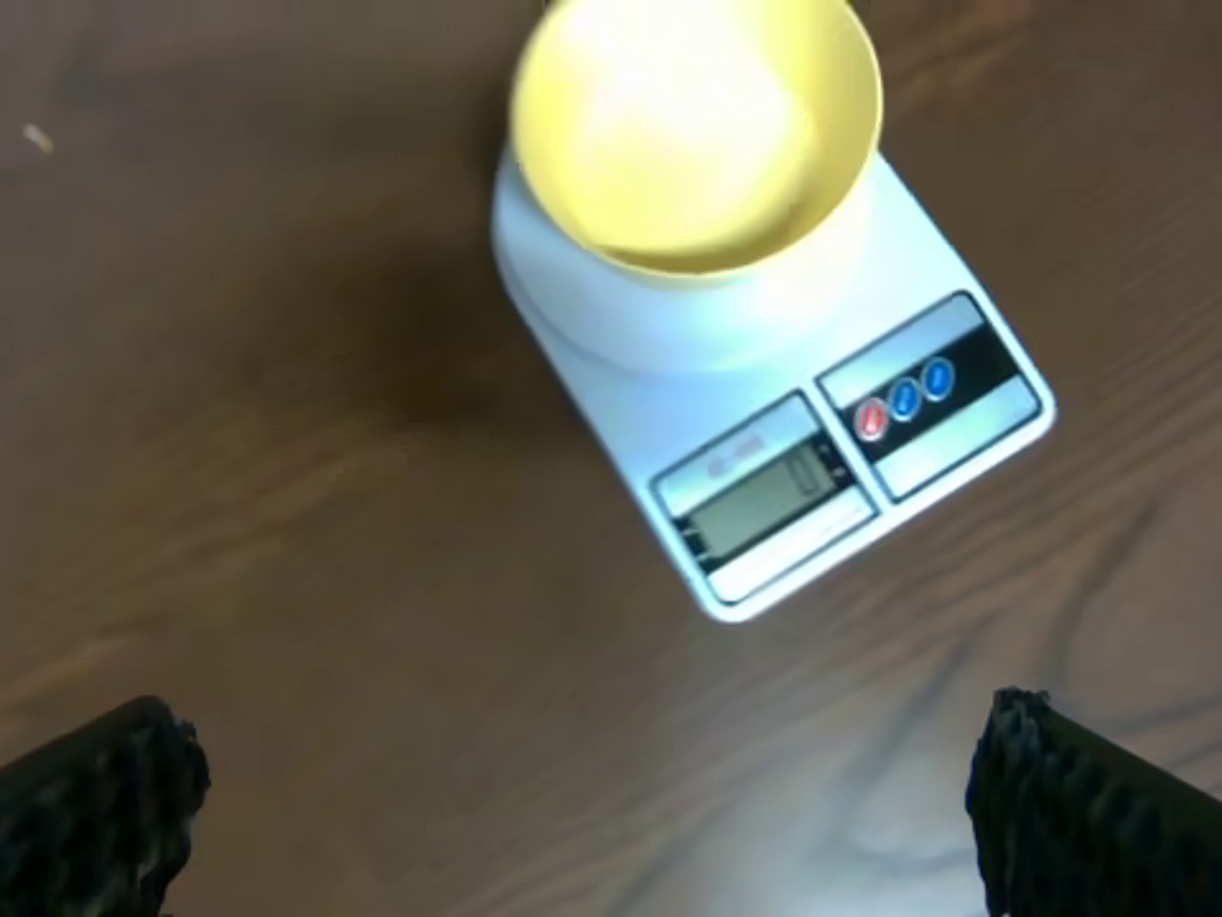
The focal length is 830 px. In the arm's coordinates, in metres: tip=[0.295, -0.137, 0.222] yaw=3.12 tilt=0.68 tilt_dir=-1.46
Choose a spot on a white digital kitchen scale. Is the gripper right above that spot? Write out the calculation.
White digital kitchen scale: at (803, 393)
Where the gripper would land: (648, 676)
Gap right in the picture ≈ 0.059 m
Gap up in the picture ≈ 0.103 m
Picture right, in the arm's axes = (cos(yaw), sin(yaw)) = (cos(3.12), sin(3.12)) = (-1.000, 0.022)
Picture up, in the arm's axes = (-sin(yaw), cos(yaw)) = (-0.022, -1.000)
Move = gap right * picture right + gap up * picture up = 0.059 * (-1.000, 0.022) + 0.103 * (-0.022, -1.000) = (-0.061, -0.102) m
New position = tip + move = (0.295, -0.137) + (-0.061, -0.102) = (0.234, -0.239) m
Distance to move = sqrt((-0.061)^2 + (-0.102)^2) = 0.119 m
Lined up (within 0.02 m)? 0.119 >= 0.02, so no
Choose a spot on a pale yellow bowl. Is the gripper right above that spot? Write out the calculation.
Pale yellow bowl: at (696, 103)
Where the gripper would land: (648, 676)
Gap right in the picture ≈ 0.021 m
Gap up in the picture ≈ 0.203 m
Picture right, in the arm's axes = (cos(yaw), sin(yaw)) = (cos(3.12), sin(3.12)) = (-1.000, 0.022)
Picture up, in the arm's axes = (-sin(yaw), cos(yaw)) = (-0.022, -1.000)
Move = gap right * picture right + gap up * picture up = 0.021 * (-1.000, 0.022) + 0.203 * (-0.022, -1.000) = (-0.025, -0.203) m
New position = tip + move = (0.295, -0.137) + (-0.025, -0.203) = (0.270, -0.340) m
Distance to move = sqrt((-0.025)^2 + (-0.203)^2) = 0.205 m
Lined up (within 0.02 m)? 0.205 >= 0.02, so no
